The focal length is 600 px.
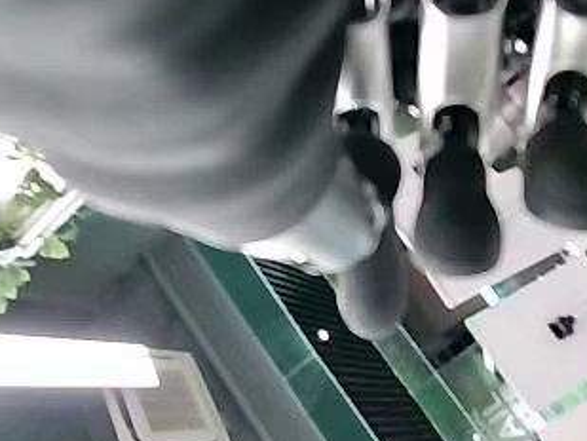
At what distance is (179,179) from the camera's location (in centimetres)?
7.4

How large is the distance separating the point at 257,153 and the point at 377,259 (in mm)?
51

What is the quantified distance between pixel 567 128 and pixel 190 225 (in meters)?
0.074

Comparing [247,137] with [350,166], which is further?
[350,166]

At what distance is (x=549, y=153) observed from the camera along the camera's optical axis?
0.361ft

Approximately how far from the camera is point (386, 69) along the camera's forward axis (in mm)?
124

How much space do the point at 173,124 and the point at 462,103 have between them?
7.2cm

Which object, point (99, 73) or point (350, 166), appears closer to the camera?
point (99, 73)

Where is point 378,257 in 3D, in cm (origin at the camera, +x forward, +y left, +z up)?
(11.6, -1.7, -0.7)

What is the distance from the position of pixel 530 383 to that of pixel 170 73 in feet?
4.193

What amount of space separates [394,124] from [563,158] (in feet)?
0.124

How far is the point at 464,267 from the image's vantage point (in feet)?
0.366

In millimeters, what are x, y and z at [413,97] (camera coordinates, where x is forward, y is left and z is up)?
(140, -28, 28)

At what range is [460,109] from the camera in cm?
12.1

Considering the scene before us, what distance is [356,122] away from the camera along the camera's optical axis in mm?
124

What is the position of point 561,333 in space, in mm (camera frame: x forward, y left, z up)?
(1222, -577, -242)

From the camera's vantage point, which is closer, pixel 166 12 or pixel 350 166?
pixel 166 12

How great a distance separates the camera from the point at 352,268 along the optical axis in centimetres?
11.6

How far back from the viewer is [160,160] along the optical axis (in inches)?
2.83

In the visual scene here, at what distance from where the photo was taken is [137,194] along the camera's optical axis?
0.078 metres
